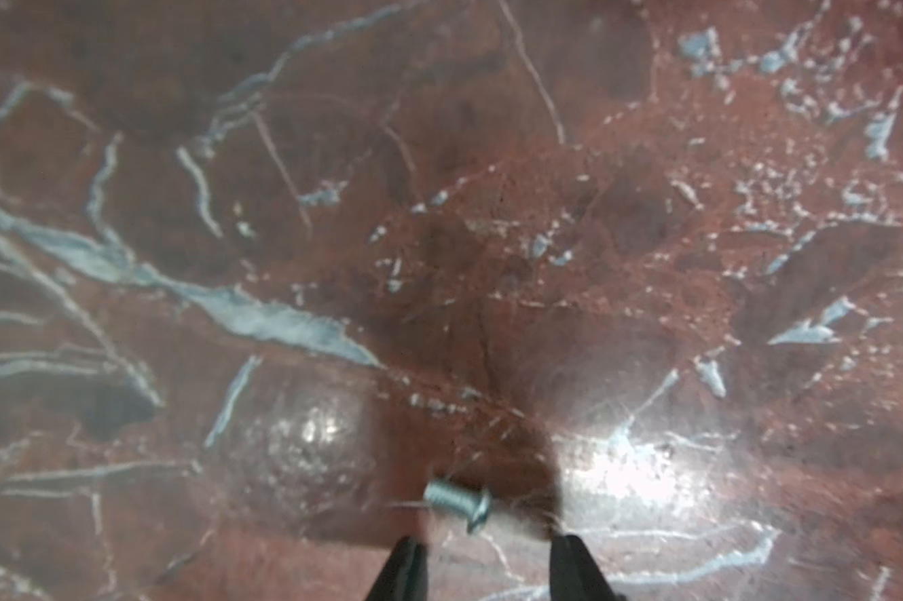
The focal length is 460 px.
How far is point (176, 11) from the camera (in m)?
0.072
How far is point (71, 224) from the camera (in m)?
0.080
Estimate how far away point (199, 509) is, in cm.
9.6
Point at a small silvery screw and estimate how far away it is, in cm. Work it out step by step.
Location: (445, 496)
Opposite edges: (433, 479), (486, 517)
Size in the image = √((486 - 433)² + (517 - 479)²) = 65 px
Physical size ≈ 1.4 cm
Depth = focal length · physical size / size in the image = 460 · 1.4 / 65 = 9.9 cm
